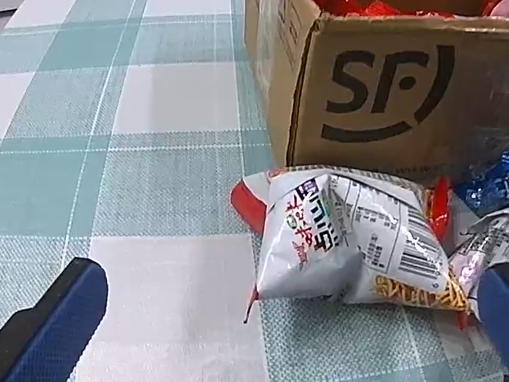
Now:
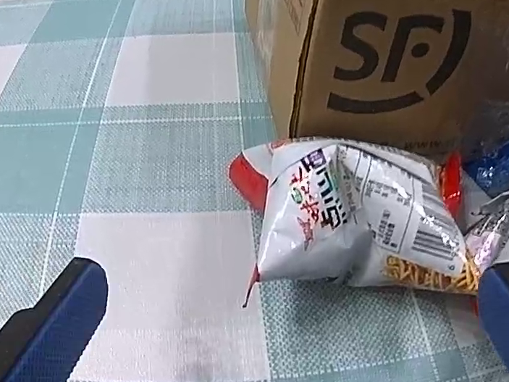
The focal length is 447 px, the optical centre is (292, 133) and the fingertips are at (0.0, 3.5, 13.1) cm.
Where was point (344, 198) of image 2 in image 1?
[336, 223]
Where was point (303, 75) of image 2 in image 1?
[297, 109]
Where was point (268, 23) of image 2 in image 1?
[266, 55]
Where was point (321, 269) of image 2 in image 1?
[315, 288]
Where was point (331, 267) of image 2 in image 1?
[325, 286]
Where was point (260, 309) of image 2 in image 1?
[260, 326]
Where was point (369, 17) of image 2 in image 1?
[358, 55]
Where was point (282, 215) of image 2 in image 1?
[279, 240]
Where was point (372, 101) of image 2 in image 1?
[363, 130]
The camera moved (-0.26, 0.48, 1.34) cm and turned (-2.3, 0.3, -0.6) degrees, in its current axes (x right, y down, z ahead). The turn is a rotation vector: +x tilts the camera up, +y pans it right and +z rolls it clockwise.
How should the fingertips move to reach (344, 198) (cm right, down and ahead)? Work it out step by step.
Same point in image 1: (336, 223)
Lens distortion: small
With the camera's turn undone = (336, 223) rotated by (2.3, -0.3, 0.6) degrees = (332, 205)
Parallax in x = 332 − 344 = -12 px
Pixels from centre = 332 − 292 = 40 px
Depth = (focal length × move right − pixels from centre × move ahead) / parallax = (447 × (-0.26) − 40 × 1.34) / (-12) = (-116.22 − 53.6) / (-12) = -169.82 / (-12) = 14.2 cm
Right of the camera = (x − centre x) × depth / focal length = (344 − 292) × 14.2 / 447 = 1.7 cm
Down from the camera = (y − centre y) × depth / focal length = (198 − 133) × 14.2 / 447 = 2.1 cm
From the fingertips = (right, down, depth) − fingertips = (1.7, 2.1, 14.2) − (0.0, 3.5, 13.1) = (1.7, -1.4, 1.1) cm
Is that point where the fingertips would close? maybe
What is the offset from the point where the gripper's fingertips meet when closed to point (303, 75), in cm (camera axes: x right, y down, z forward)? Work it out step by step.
Same point in image 1: (297, 109)
Lens distortion: too large to triangulate
Depth by eye ≈ 16.8 cm
Right of the camera = (x − centre x) × depth / focal length = (303 − 292) × 16.8 / 447 = 0.4 cm
Down from the camera = (y − centre y) × depth / focal length = (75 − 133) × 16.8 / 447 = -2.2 cm
From the fingertips = (right, down, depth) − fingertips = (0.4, -2.2, 16.8) − (0.0, 3.5, 13.1) = (0.4, -5.7, 3.7) cm
Is that point where the fingertips would close? no
